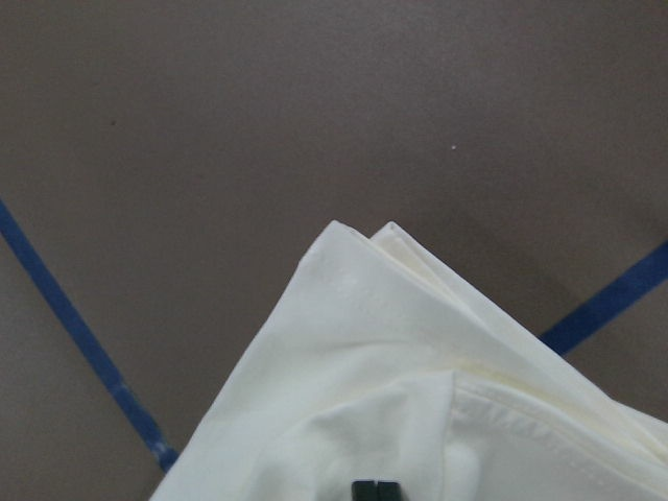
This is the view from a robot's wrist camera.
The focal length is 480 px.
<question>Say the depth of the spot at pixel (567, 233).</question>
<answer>170mm.</answer>
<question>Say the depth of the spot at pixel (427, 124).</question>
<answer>183mm.</answer>
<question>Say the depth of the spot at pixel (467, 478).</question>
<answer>161mm.</answer>
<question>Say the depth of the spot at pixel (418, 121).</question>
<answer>184mm.</answer>
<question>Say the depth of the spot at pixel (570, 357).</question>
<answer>169mm.</answer>
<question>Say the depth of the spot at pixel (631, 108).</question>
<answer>166mm.</answer>
